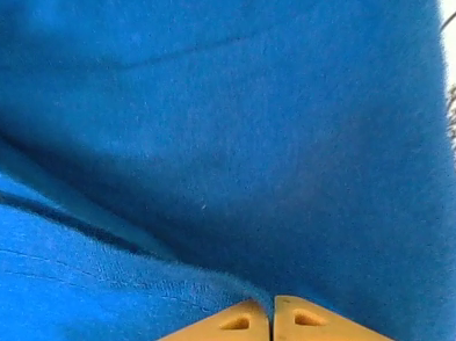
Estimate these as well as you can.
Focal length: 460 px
Which direction and how far sideways to align the fingertips with the blue cloth near (188, 53)?
Answer: 1.7 cm to the left.
how far ahead of the gripper tips is the blue cloth near (188, 53) along its axis
Answer: About 2.6 cm.
How big a vertical shift, in the gripper's own frame, aims the gripper at the blue cloth near (188, 53)?
Answer: 4.9 cm up.
